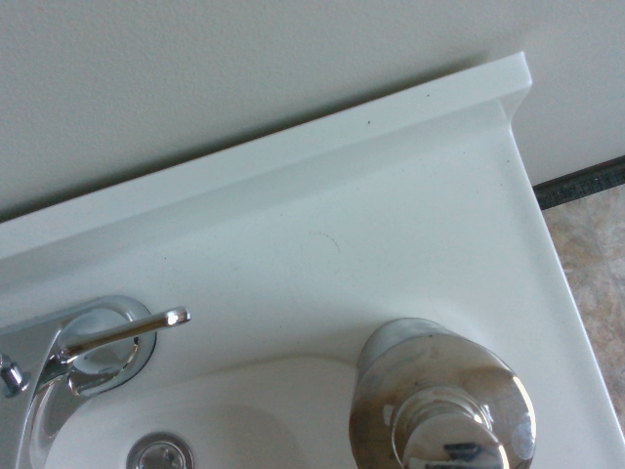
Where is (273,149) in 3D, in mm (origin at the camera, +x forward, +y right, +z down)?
(285, -18, -42)

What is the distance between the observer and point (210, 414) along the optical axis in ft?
1.096

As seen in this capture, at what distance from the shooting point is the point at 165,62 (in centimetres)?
21.6

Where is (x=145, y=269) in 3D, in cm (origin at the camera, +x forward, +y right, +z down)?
(34.3, -9.6, 1.9)

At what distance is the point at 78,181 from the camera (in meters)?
0.294

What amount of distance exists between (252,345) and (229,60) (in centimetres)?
16.9

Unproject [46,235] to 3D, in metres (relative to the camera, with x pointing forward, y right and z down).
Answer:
(0.288, -0.128, 0.000)

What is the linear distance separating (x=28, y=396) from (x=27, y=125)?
0.148 meters

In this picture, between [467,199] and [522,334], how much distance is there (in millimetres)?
81

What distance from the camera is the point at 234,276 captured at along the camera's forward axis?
1.115ft

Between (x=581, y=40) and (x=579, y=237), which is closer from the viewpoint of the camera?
(x=581, y=40)

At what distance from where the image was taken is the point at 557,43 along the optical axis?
0.317m

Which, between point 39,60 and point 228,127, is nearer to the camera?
point 39,60

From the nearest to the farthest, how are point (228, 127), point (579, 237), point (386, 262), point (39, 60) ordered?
point (39, 60), point (228, 127), point (386, 262), point (579, 237)

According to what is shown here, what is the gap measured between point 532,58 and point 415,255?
4.92 inches

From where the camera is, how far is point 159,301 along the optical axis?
0.341 m

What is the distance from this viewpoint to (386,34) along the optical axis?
0.248 m

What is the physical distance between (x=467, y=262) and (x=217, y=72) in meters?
0.179

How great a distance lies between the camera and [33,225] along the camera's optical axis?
11.33 inches

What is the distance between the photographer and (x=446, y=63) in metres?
0.294

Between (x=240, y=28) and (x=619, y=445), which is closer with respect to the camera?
(x=240, y=28)

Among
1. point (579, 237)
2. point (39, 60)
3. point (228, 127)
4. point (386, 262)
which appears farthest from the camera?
point (579, 237)

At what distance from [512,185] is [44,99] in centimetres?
24.4
